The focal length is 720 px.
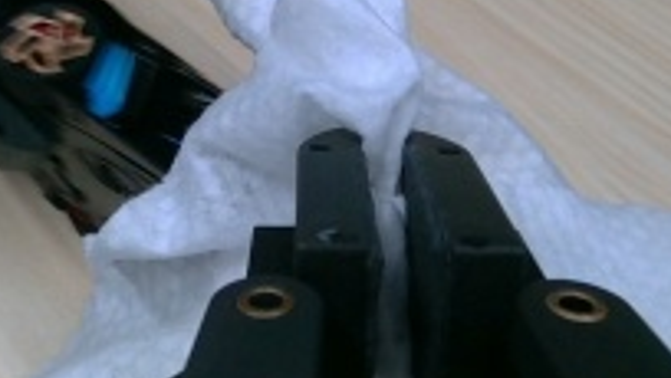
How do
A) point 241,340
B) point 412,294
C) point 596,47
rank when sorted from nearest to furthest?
point 241,340 → point 412,294 → point 596,47

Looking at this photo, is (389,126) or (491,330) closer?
(491,330)

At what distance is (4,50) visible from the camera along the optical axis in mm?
144

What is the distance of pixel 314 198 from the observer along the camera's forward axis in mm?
82

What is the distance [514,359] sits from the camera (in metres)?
0.069

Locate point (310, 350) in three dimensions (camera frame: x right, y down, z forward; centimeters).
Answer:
(-0.2, 1.4, 6.2)

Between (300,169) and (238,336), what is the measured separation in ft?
0.101

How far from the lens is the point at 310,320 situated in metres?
0.065

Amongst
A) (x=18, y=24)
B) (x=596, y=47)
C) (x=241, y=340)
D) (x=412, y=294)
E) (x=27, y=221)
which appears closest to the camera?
(x=241, y=340)

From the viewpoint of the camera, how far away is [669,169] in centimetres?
21.0

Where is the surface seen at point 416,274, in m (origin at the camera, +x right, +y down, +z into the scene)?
(0.009, 0.010, 0.086)

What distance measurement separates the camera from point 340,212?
7.9 centimetres

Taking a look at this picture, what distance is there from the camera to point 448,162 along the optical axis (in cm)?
9.4

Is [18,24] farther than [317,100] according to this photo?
Yes

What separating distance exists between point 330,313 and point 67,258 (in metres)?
0.130

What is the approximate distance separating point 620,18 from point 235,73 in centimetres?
13.2

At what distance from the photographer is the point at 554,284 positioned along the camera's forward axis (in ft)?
0.238

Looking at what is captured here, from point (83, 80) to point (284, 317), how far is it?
96mm

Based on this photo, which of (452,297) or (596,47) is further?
(596,47)

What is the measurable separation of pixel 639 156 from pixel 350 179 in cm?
15.3

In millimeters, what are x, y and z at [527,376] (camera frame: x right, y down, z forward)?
(17, 16, 65)

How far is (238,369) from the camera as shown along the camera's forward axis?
59mm
